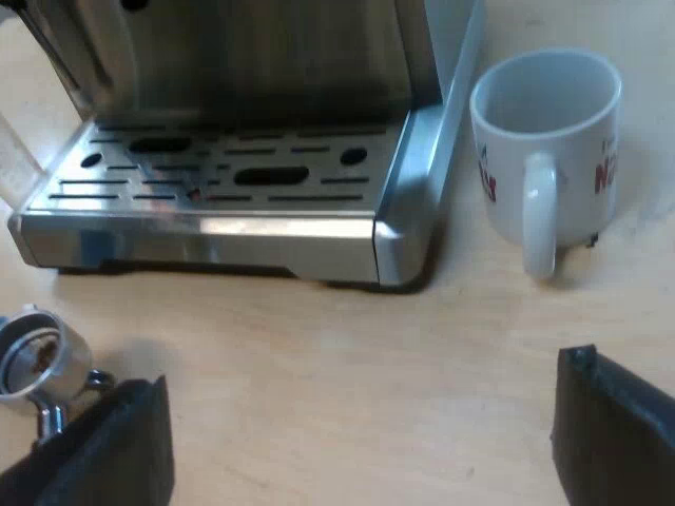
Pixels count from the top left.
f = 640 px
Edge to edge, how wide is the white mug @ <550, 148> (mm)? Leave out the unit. 78
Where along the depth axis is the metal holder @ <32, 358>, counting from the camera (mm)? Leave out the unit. 397
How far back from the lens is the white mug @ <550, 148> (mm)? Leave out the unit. 344
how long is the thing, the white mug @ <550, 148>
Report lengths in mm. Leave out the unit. 139
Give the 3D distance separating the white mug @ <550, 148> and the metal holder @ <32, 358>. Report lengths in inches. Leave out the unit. 12.9
